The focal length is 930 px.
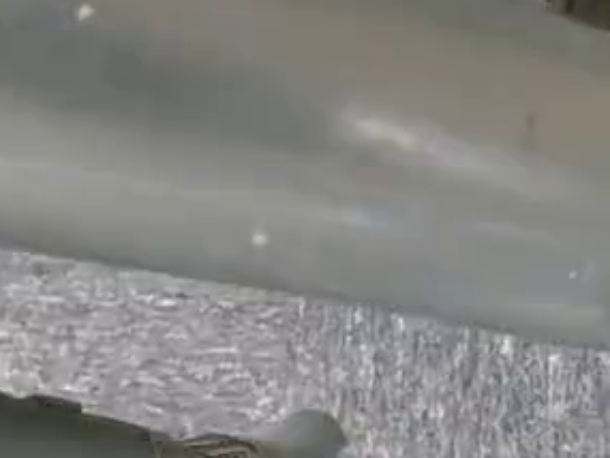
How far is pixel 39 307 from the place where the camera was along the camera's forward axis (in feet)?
2.781

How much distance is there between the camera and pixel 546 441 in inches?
22.00

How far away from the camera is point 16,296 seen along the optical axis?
867 millimetres

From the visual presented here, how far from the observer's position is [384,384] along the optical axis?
2.078ft
